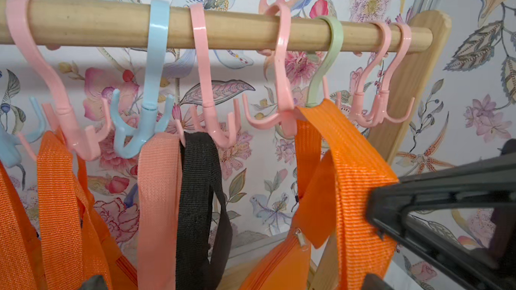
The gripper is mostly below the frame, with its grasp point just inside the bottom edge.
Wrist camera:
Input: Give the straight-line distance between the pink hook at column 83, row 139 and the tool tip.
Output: Looks like 6.6 in.
